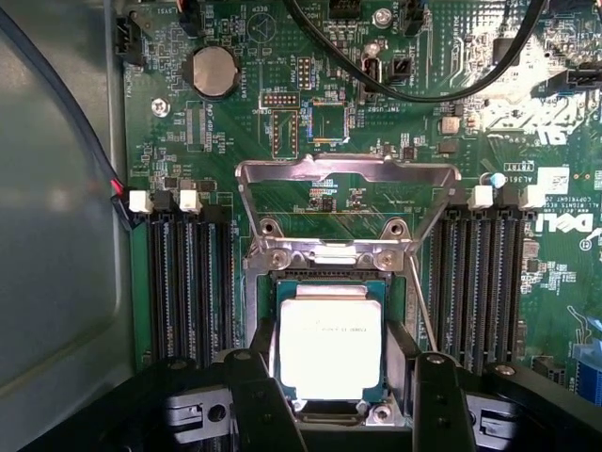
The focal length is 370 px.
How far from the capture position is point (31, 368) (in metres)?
0.113

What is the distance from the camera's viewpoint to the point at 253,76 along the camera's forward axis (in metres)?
0.158

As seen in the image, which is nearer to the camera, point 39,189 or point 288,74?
point 39,189

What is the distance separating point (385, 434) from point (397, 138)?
11.8cm

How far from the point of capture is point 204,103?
160 millimetres

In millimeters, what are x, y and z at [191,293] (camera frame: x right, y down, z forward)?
(-49, 28, 166)

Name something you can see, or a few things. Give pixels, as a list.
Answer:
- cpu (332, 348)

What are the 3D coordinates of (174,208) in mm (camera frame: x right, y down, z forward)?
(-52, -9, 152)

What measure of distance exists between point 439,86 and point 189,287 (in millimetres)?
139

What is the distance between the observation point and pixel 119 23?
0.487ft

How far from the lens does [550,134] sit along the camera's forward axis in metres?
0.156

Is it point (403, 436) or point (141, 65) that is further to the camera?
point (141, 65)

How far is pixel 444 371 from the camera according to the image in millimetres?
99

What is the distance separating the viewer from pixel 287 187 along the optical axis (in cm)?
16.2

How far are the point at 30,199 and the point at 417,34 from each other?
156 mm

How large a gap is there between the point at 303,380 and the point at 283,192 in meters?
0.078

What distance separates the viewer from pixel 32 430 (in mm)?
114
